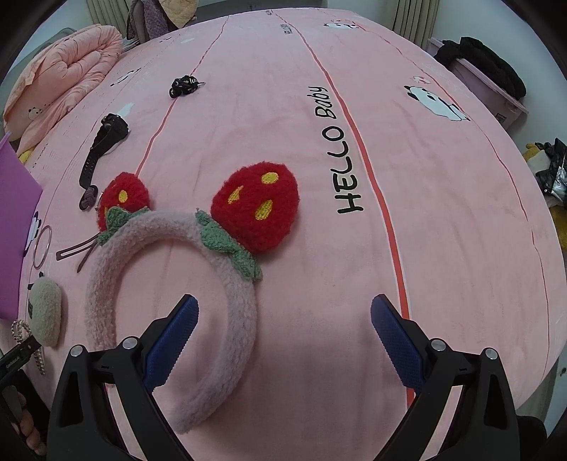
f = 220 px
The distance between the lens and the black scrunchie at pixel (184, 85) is 25.7 centimetres.
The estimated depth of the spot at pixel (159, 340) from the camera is 7.1 centimetres.
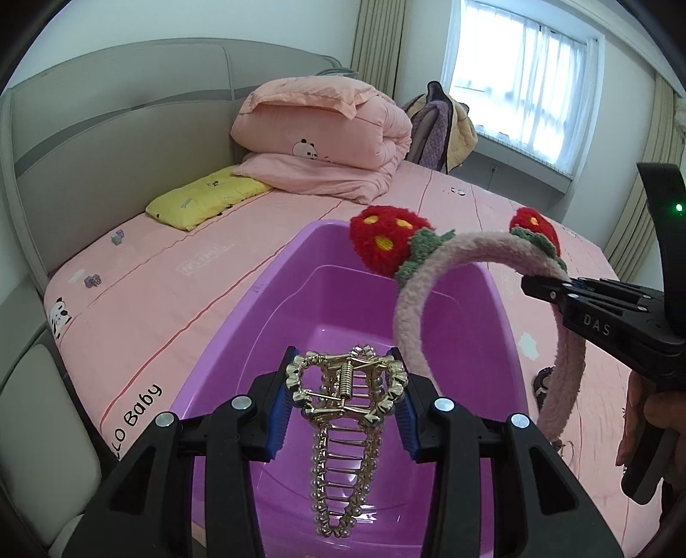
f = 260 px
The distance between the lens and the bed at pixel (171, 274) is 48.6 centimetres.
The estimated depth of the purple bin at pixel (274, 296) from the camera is 26.0 centimetres.
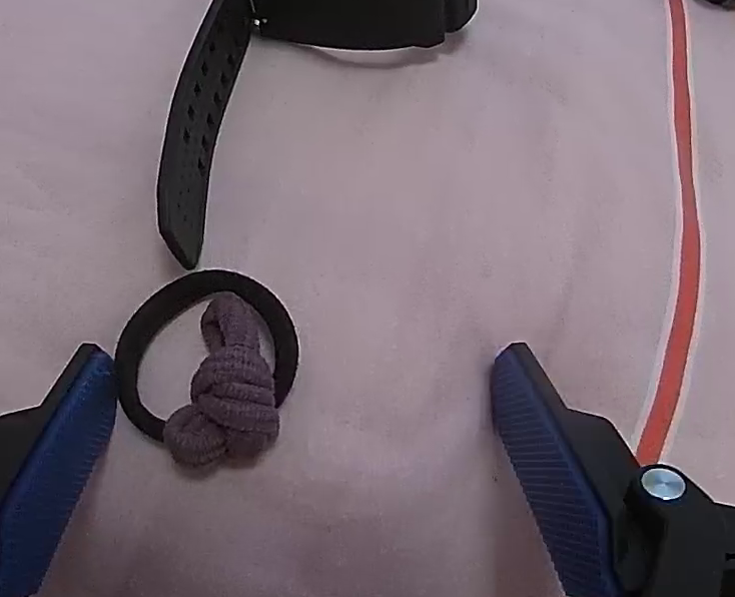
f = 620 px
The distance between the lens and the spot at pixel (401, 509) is 11.0 centimetres.
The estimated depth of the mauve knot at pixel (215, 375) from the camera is 10.5 centimetres.
